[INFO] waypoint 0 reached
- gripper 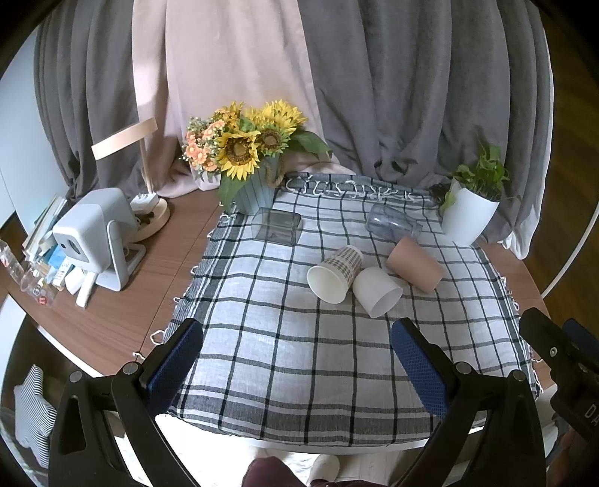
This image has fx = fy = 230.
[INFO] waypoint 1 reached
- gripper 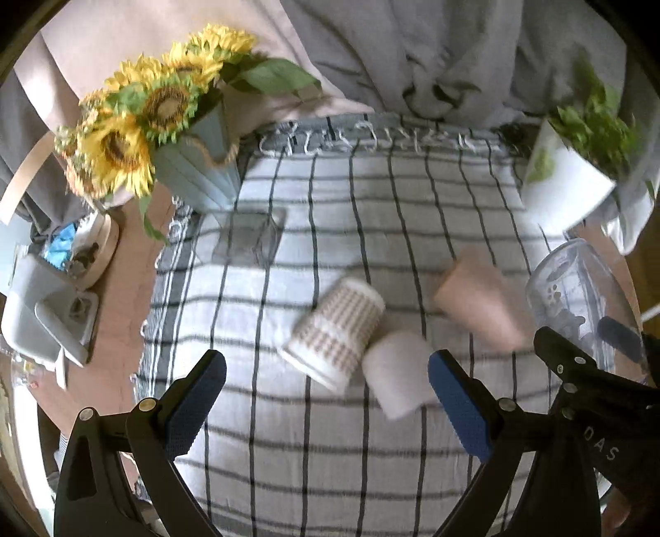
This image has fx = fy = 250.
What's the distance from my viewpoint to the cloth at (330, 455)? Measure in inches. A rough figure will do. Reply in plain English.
About 8 in.
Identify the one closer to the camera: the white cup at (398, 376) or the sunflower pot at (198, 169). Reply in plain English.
The white cup is closest.
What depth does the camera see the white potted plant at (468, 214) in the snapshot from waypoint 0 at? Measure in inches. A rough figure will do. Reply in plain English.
Close to 17 in.
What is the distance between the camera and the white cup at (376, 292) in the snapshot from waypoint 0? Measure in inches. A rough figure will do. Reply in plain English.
It's 13 in away.
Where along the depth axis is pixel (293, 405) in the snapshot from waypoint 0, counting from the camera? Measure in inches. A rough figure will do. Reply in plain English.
10 in from the camera.
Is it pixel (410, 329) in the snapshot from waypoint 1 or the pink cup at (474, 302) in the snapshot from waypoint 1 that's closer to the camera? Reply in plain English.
The pink cup at (474, 302) in the snapshot from waypoint 1, it seems.
